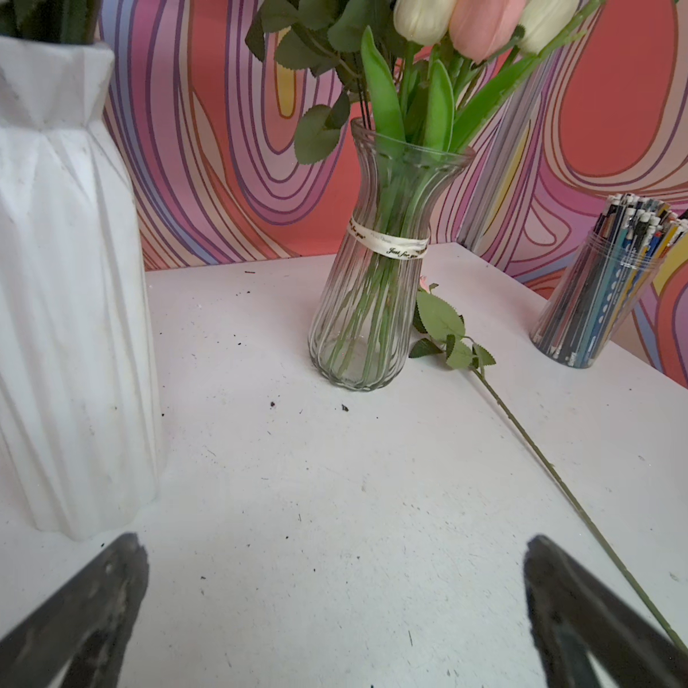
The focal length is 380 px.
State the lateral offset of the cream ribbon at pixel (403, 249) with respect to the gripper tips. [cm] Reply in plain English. Lining my fingers up with the cream ribbon at pixel (403, 249) takes a sideways move of 6.1 cm right.
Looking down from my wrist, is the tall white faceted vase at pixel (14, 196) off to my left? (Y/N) Y
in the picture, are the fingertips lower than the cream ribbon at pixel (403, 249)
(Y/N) Y.
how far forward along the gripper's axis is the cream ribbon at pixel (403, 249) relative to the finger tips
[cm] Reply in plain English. Looking down the gripper's axis, the fingertips are behind the cream ribbon at pixel (403, 249) by 24.5 cm.
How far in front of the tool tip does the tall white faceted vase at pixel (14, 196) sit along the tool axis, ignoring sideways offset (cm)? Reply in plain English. The gripper's remaining advance to be level with the tall white faceted vase at pixel (14, 196) is 7.1 cm.
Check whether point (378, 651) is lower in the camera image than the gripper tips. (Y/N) Y.
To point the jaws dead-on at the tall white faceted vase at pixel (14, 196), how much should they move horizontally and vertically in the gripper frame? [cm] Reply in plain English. In the end effector's frame, pointing the fingers straight at the tall white faceted vase at pixel (14, 196) calls for a shift of 10.4 cm left and 7.0 cm up.
